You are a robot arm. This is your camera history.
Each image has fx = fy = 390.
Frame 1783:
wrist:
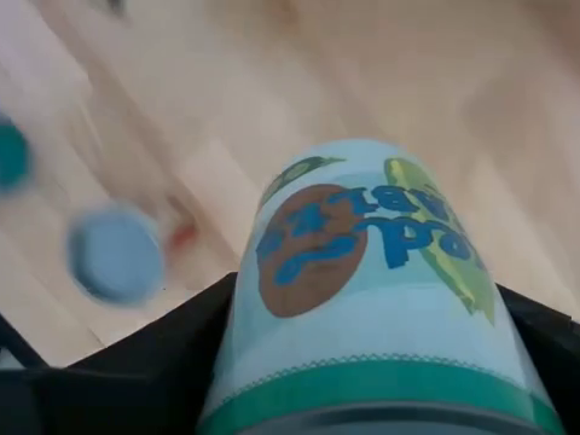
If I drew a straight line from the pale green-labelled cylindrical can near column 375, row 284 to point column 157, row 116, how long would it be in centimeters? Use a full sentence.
The Euclidean distance from the pale green-labelled cylindrical can near column 375, row 284 to point column 157, row 116 measures 25 cm.
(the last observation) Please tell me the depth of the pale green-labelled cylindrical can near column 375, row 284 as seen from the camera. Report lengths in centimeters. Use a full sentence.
The pale green-labelled cylindrical can near column 375, row 284 has a depth from the camera of 6 cm.
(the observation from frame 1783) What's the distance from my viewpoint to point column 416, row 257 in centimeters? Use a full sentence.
In camera coordinates, point column 416, row 257 has a depth of 7 cm.
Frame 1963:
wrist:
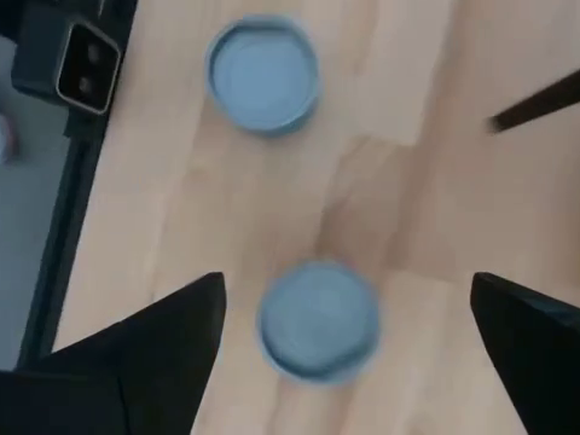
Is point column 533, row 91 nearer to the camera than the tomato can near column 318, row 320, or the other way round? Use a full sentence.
Between the tomato can near column 318, row 320 and point column 533, row 91, the lens is nearest to the tomato can near column 318, row 320.
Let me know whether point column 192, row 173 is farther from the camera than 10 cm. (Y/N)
Y.
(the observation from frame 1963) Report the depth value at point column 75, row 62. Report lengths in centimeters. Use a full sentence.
The photo places point column 75, row 62 at a depth of 22 cm.
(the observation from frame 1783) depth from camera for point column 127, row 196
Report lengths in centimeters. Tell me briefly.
The depth of point column 127, row 196 is 30 cm.
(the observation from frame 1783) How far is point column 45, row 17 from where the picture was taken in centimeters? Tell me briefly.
The depth of point column 45, row 17 is 28 cm.
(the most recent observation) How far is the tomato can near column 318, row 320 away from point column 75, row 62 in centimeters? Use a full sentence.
The real-world distance between the tomato can near column 318, row 320 and point column 75, row 62 is approximately 19 cm.
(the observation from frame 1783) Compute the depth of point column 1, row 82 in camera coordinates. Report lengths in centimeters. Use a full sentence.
The z-distance from the camera to point column 1, row 82 is 29 cm.
